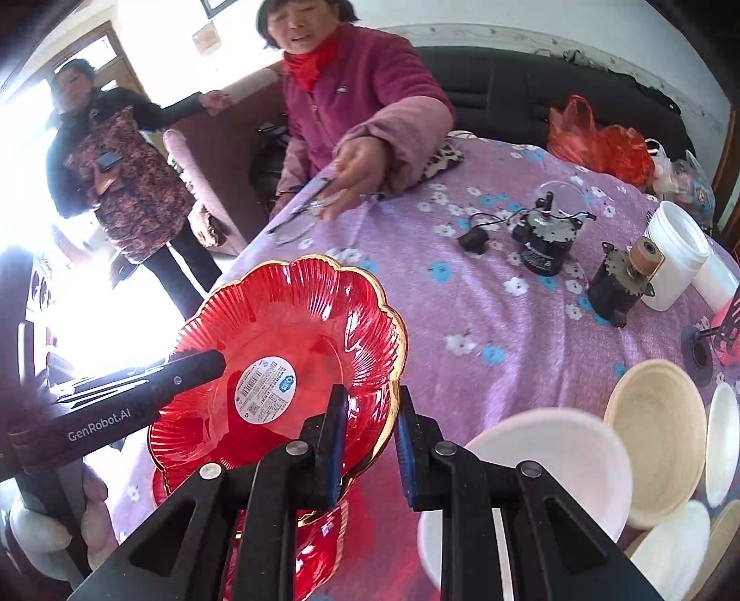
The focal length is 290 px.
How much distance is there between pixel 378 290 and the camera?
142mm

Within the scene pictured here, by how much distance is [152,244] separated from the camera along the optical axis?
85.1 cm

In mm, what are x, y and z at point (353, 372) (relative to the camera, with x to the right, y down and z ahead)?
(-6, 28, 147)

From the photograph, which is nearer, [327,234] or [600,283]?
[600,283]

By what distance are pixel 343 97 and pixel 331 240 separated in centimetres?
43.4

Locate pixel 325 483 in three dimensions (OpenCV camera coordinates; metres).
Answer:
(-0.011, 0.045, 0.067)

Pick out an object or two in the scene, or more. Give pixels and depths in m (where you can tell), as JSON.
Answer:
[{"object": "seated woman", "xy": [352, 93], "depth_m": 0.493}, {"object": "white round label", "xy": [265, 387], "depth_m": 0.159}, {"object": "white tub", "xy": [675, 254]}, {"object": "white bowl", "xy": [580, 476], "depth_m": 0.138}]

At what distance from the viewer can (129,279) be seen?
193.4cm

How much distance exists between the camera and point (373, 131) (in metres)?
0.317

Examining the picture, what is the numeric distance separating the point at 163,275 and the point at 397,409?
4.085 ft

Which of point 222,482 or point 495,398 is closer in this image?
point 222,482

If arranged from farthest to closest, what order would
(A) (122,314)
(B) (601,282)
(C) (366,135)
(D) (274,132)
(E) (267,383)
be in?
(A) (122,314)
(D) (274,132)
(C) (366,135)
(B) (601,282)
(E) (267,383)

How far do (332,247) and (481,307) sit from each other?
195 mm

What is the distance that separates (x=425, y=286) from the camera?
0.291 meters

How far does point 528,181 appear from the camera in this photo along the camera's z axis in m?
0.337

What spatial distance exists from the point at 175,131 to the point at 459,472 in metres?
1.269

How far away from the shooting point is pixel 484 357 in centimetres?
23.7

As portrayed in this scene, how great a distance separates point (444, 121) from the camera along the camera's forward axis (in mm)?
386
